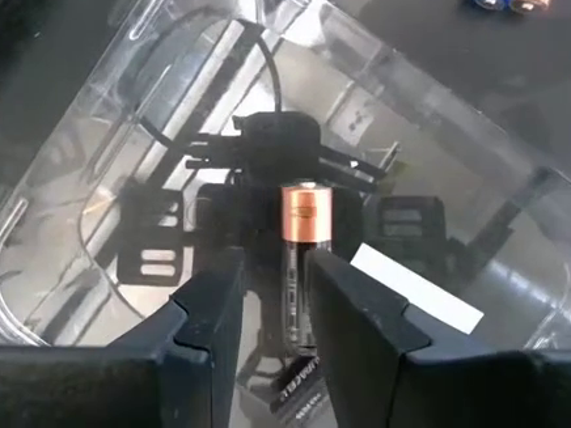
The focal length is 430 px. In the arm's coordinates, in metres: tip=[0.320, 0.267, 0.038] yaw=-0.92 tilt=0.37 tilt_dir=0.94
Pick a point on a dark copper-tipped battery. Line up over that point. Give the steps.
Dark copper-tipped battery: pixel (307, 196)
Going straight down, the gripper lands at: (277, 260)
Error right in the picture: about 0.008 m
Error up in the picture: about 0.019 m
Picture right, in the arm's axes = (cos(yaw), sin(yaw)) = (cos(-0.92), sin(-0.92)) = (0.606, -0.796)
Picture up, in the arm's axes = (-sin(yaw), cos(yaw)) = (0.796, 0.606)
Move = error right * picture right + error up * picture up = 0.008 * (0.606, -0.796) + 0.019 * (0.796, 0.606) = (0.020, 0.005) m
Target = tip + move = (0.320, 0.267) + (0.020, 0.005) = (0.340, 0.272) m
Length of the move = sqrt(0.020^2 + 0.005^2) = 0.021 m
Lined up before the move (within 0.02 m)? 0.021 >= 0.02, so no
